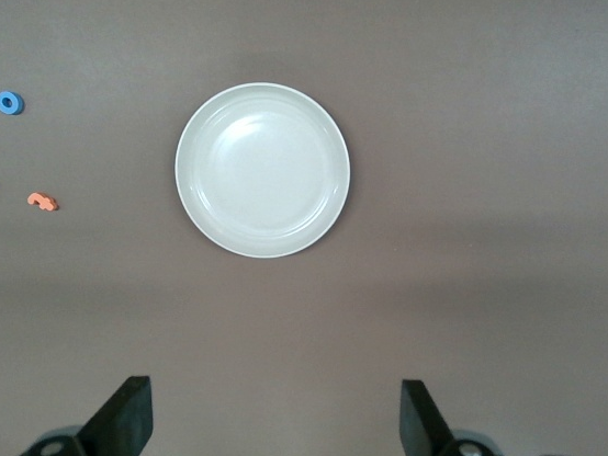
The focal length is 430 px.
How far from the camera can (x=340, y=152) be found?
482 millimetres

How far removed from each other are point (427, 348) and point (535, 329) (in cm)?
14.0

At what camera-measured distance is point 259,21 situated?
1.546ft

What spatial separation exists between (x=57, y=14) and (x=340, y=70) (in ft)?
1.05

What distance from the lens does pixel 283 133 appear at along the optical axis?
0.49 meters

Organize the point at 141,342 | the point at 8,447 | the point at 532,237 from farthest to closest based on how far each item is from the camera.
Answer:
the point at 8,447 → the point at 141,342 → the point at 532,237

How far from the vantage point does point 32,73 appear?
48.8 cm

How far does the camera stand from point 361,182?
19.92 inches

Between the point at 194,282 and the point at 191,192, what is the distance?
11.7 cm

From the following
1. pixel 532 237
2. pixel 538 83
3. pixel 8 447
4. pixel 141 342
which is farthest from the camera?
pixel 8 447

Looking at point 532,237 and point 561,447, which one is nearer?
point 532,237

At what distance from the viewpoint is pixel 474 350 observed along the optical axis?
546 mm

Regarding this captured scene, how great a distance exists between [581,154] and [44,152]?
25.03 inches

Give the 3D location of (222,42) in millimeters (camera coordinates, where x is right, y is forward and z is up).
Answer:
(-91, 477, 208)

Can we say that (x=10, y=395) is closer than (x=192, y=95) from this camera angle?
No

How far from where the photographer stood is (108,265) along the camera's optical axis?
0.54 metres

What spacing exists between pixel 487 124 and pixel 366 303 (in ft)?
0.85

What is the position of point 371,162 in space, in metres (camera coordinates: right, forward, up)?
(0.080, 0.501, 0.077)

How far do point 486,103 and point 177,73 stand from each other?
1.164 ft

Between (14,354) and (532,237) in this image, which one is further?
(14,354)

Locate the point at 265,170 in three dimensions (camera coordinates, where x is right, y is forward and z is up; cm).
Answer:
(-4.6, 50.3, 6.8)

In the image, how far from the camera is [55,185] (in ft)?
1.69

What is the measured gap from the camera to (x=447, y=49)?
473 millimetres
